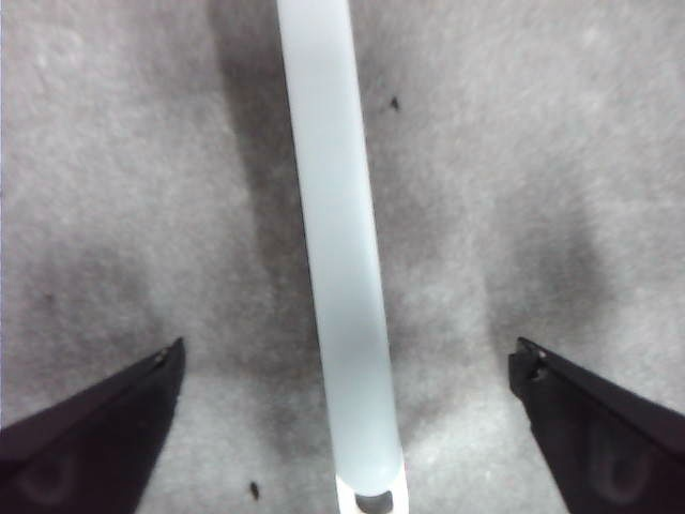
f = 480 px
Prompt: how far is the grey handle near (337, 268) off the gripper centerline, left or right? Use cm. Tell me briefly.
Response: 0.3 cm to the left.

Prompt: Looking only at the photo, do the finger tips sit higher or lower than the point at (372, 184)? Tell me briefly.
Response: In the photo, the finger tips appear lower than the point at (372, 184).

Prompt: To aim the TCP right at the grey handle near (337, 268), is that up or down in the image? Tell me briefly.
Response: Shift up.

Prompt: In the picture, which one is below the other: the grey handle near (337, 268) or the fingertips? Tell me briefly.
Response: The fingertips appear below the grey handle near (337, 268) in the picture.

